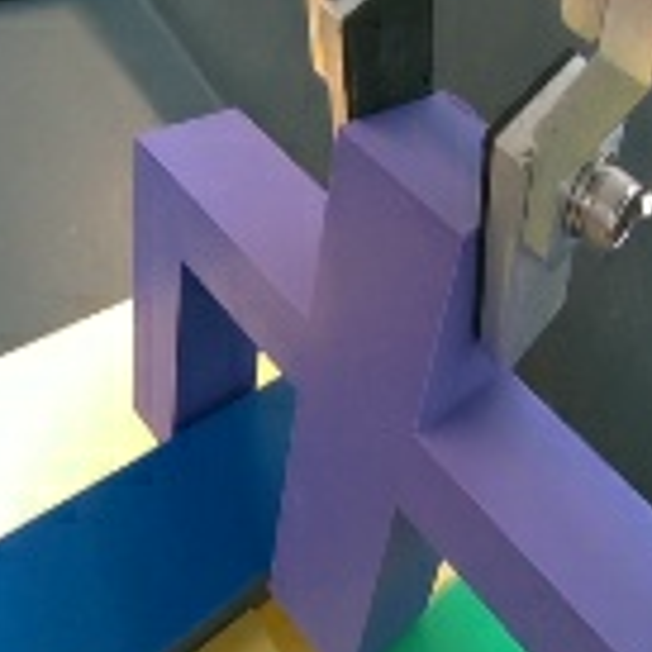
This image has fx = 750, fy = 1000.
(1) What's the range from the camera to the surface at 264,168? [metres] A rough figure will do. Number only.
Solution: 0.19
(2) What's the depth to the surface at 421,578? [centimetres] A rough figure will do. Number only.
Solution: 18
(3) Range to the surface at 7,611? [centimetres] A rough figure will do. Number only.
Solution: 18
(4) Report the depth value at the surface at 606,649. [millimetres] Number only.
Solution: 119
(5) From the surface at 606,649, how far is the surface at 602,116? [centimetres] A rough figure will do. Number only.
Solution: 7
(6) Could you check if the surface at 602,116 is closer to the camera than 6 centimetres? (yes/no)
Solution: No
